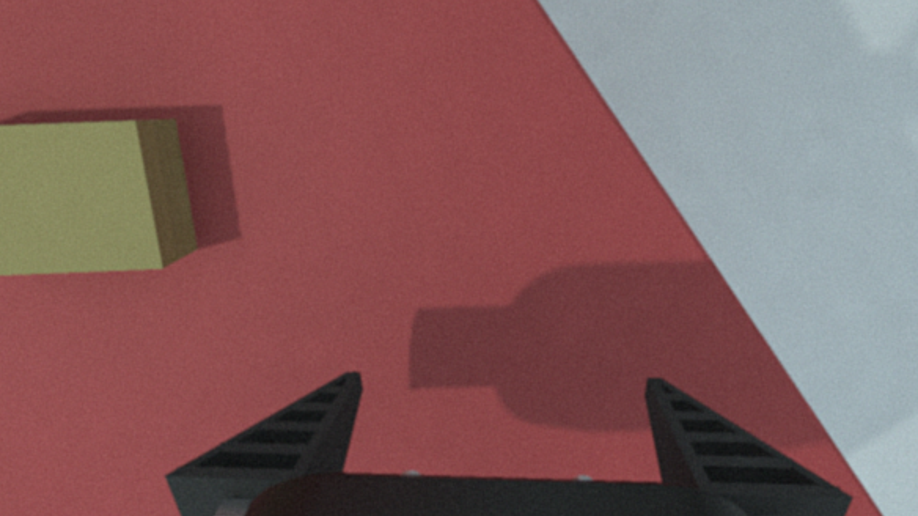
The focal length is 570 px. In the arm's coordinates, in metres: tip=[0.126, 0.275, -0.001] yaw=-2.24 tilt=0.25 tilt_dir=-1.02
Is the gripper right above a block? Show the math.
Block: at (62, 195)
Spot straight below the gripper: (496, 344)
Error right in the image ~ -0.123 m
Error up in the image ~ 0.057 m
Image right, in the arm's axes = (cos(yaw), sin(yaw)) = (cos(-2.24), sin(-2.24)) = (-0.620, -0.784)
Image up, in the arm's axes = (-sin(yaw), cos(yaw)) = (0.784, -0.620)
Move = error right * image right + error up * image up = -0.123 * (-0.620, -0.784) + 0.057 * (0.784, -0.620) = (0.121, 0.061) m
New position = tip + move = (0.126, 0.275) + (0.121, 0.061) = (0.247, 0.336) m
Length of the move = sqrt(0.121**2 + 0.061**2) = 0.136 m
Lined up (within 0.02 m)? 0.136 >= 0.02, so no
